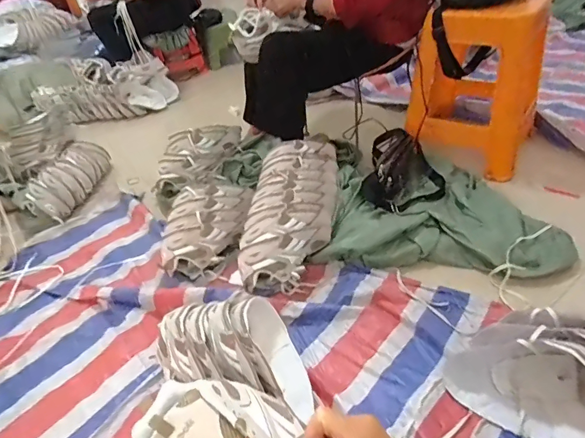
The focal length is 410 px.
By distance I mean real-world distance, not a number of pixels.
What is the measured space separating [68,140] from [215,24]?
112.7cm

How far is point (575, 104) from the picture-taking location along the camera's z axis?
4.885 feet

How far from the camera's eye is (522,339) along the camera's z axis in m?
0.70

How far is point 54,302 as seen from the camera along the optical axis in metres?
1.08

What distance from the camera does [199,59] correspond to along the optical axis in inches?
86.01

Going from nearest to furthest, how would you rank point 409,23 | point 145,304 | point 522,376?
point 522,376 < point 145,304 < point 409,23

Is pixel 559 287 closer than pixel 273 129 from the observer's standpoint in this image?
Yes

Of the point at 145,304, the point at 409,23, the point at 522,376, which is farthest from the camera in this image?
the point at 409,23

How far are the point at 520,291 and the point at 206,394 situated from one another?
31.20 inches

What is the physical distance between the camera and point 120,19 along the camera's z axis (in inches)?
78.34

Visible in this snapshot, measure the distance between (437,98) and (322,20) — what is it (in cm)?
53.7

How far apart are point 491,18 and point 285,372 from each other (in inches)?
40.35

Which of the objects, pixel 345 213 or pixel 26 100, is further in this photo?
pixel 26 100

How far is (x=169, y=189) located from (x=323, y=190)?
561 mm

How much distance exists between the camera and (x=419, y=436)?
73.1 centimetres

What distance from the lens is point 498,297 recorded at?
925 mm

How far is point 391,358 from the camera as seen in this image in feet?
2.80

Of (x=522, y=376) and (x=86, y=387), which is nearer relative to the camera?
(x=522, y=376)

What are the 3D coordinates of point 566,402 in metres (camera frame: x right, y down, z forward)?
(0.478, 0.320, 0.716)

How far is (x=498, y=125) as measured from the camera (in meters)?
1.19

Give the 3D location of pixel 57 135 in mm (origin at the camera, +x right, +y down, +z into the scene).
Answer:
(-826, -293, 1445)

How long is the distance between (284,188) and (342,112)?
0.87m

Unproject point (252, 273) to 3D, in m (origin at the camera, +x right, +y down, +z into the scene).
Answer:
(-0.092, 0.127, 0.956)
